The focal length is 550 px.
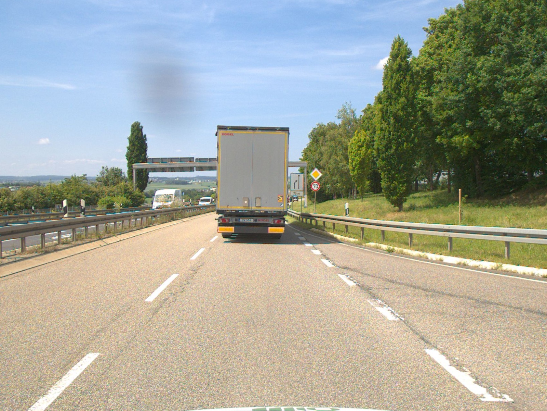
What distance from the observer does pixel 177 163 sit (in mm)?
79664

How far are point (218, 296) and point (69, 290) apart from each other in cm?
263

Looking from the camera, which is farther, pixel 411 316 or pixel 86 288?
pixel 86 288

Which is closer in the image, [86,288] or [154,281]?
[86,288]

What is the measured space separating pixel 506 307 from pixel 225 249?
10.4 metres

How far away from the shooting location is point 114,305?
804 cm

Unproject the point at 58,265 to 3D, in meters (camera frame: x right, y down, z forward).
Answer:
(-5.01, 1.34, 12.85)

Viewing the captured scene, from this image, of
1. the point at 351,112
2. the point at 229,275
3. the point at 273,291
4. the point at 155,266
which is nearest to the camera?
the point at 273,291

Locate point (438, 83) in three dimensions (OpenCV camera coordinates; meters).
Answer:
(10.11, -7.10, 33.82)

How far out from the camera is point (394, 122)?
32.3 meters

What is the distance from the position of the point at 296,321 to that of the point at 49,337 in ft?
9.84

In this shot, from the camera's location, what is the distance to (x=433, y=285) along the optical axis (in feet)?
34.0

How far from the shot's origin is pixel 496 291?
955 cm

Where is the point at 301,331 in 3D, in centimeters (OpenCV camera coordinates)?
(34, 146, 676)

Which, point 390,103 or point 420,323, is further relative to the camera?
point 390,103

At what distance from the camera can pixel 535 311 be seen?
800cm

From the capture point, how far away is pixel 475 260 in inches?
517

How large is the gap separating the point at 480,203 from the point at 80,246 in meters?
23.1

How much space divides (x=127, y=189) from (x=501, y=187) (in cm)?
5386

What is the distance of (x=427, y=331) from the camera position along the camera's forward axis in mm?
6786

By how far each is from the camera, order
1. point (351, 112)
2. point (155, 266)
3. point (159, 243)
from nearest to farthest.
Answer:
point (155, 266), point (159, 243), point (351, 112)

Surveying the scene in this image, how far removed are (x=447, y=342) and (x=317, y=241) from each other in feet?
49.1

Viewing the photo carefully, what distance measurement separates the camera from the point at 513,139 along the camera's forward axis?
28.7m
